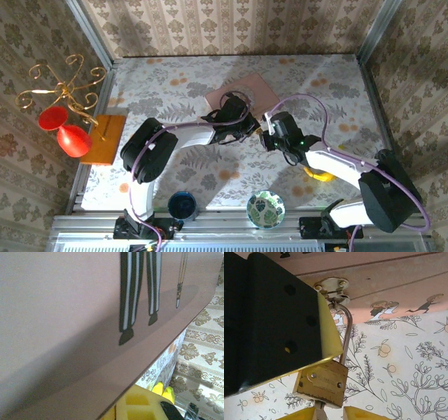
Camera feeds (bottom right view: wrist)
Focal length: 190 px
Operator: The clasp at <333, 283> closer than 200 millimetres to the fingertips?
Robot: Yes
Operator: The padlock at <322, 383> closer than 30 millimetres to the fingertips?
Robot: Yes
